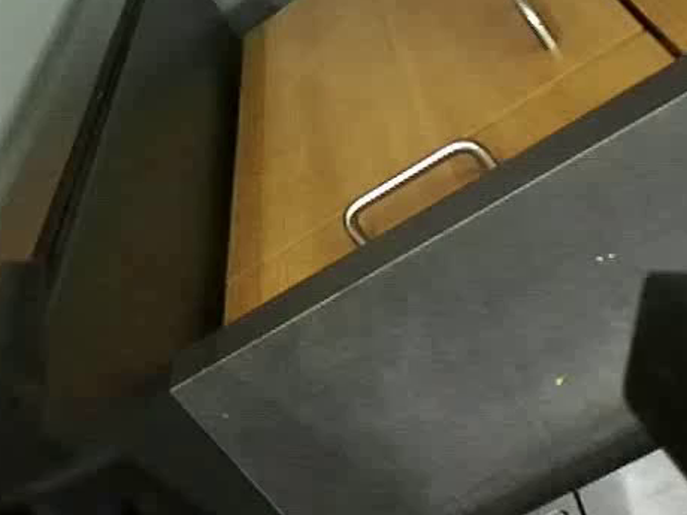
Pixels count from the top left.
How far into the scene is the spot at column 350, row 459, counting from the camera? (Unit: millimetres)
~717 mm
The spot at column 208, row 390 — depth? (Unit: millimetres)
~686 mm
Between the spot at column 499, row 472 and the spot at column 359, row 87, what's closest to the camera?
the spot at column 499, row 472
What's the camera's distance to the spot at column 423, row 163? (Unit: millimetres)
~736 mm
How far back from the lens is the spot at column 387, row 429? (Unit: millimetres)
~706 mm
What is the distance between the camera and the spot at column 663, row 260? (Unit: millimetres)
~650 mm
